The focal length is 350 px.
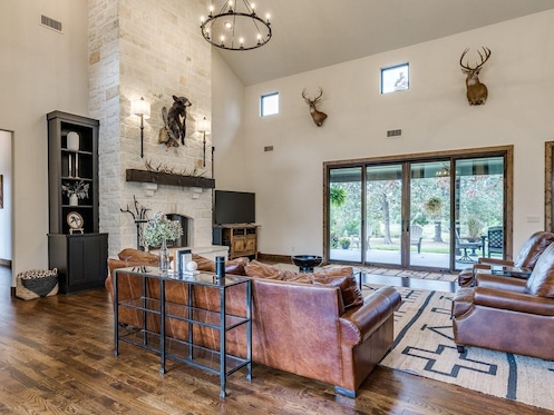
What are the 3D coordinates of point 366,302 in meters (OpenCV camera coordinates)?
(0.68, 0.73, 2.72)

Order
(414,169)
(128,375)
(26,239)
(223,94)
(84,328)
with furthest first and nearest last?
(223,94) → (414,169) → (26,239) → (84,328) → (128,375)

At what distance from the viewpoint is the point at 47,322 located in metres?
3.95

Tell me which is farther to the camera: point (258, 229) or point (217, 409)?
point (258, 229)

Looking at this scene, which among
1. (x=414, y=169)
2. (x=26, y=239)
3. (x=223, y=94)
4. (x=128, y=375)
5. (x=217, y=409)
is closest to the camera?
(x=217, y=409)

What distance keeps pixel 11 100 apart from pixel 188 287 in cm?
466

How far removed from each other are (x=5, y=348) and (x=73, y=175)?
3.36 meters

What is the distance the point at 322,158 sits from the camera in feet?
27.9

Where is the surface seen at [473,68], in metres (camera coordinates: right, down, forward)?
(3.69, -2.62, 6.94)

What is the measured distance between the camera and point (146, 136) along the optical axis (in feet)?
20.1

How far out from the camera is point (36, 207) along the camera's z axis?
5.45 meters

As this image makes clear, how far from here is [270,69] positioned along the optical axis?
897cm

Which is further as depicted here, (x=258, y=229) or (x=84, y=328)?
(x=258, y=229)

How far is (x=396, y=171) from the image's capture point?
306 inches

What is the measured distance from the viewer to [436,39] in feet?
24.0

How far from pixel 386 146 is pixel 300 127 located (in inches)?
85.8

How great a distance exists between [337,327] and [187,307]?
4.12 ft

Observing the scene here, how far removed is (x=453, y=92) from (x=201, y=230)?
18.7 feet

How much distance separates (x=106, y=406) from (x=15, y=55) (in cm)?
553

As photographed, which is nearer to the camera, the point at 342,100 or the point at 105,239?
the point at 105,239

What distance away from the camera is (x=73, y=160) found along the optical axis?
230 inches

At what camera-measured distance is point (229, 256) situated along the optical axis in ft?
26.8

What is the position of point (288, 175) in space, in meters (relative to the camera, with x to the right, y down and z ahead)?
(0.27, -0.81, 8.99)
